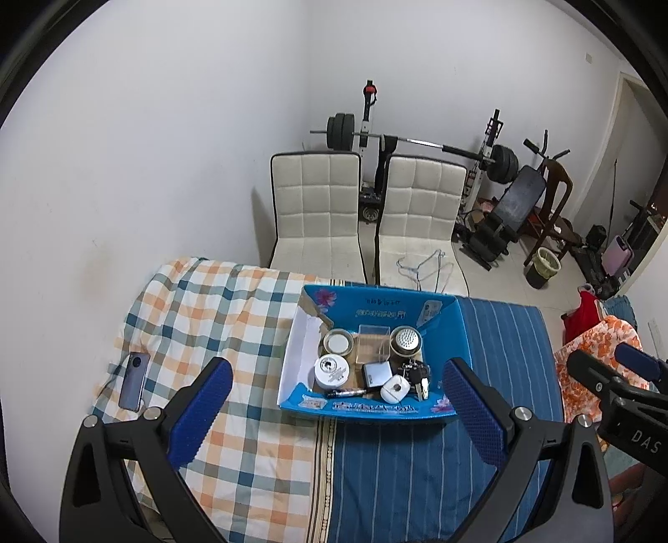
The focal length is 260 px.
white rounded gadget position in the image: column 395, row 388
3D distance between the spot at pixel column 301, row 242 and the white round tin located at column 331, row 369 (cm): 81.8
